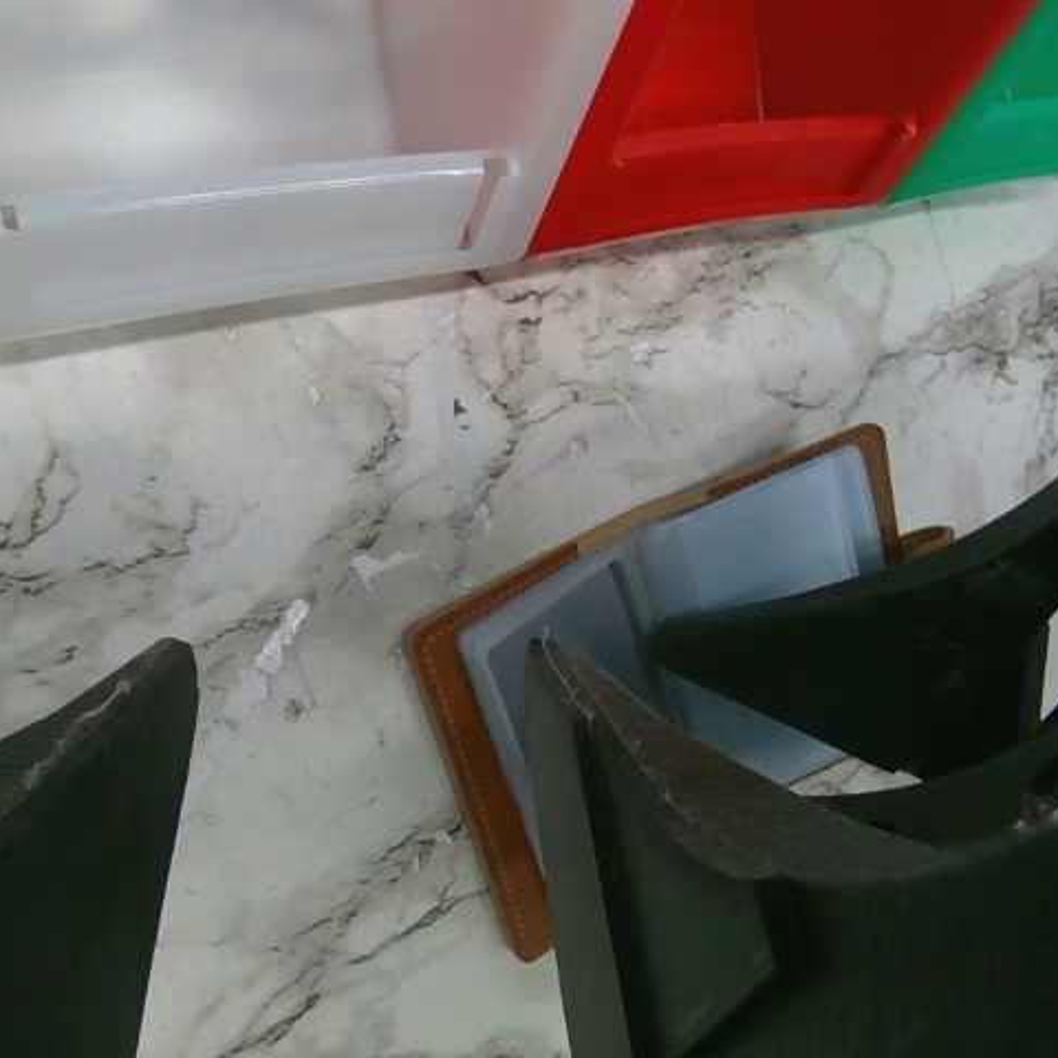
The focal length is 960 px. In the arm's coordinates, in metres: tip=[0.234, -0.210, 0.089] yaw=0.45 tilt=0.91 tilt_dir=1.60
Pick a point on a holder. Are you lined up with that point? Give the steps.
Holder: at (757, 554)
Where the gripper would land if it went straight down: (218, 602)
Offset right in the image ≈ 0.155 m
Offset up in the image ≈ 0.006 m
Image right, in the arm's axes = (cos(yaw), sin(yaw)) = (cos(0.45), sin(0.45)) = (0.900, 0.435)
Image up, in the arm's axes = (-sin(yaw), cos(yaw)) = (-0.435, 0.900)
Move = offset right * image right + offset up * image up = 0.155 * (0.900, 0.435) + 0.006 * (-0.435, 0.900) = (0.137, 0.073) m
Target = tip + move = (0.234, -0.210) + (0.137, 0.073) = (0.371, -0.137) m
Distance to move = sqrt(0.137^2 + 0.073^2) = 0.155 m
Lined up (within 0.02 m)? 0.155 >= 0.02, so no
